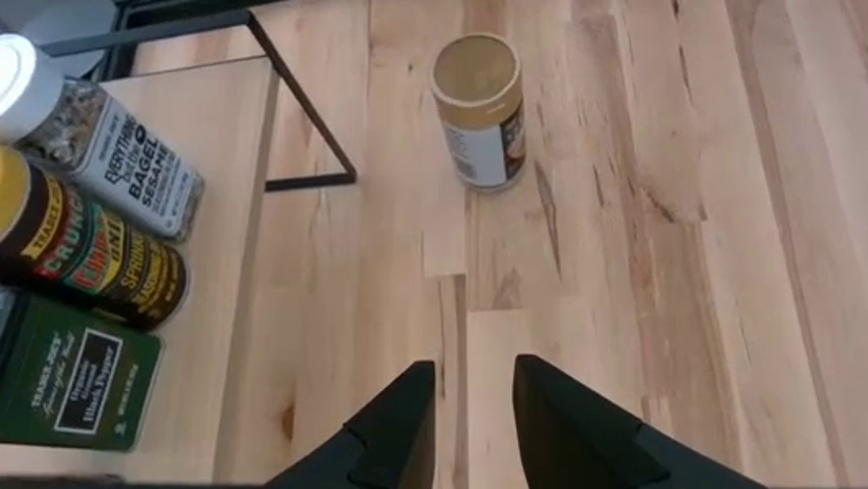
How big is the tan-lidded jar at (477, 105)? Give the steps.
Physical span: about 11.2 cm
Edge pixels: (473, 35), (483, 190)
Span in pixels = sqrt((483 - 473)^2 + (190 - 35)^2) = 155 px
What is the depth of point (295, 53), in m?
0.521
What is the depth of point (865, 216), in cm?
36.1
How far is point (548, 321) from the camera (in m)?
0.383
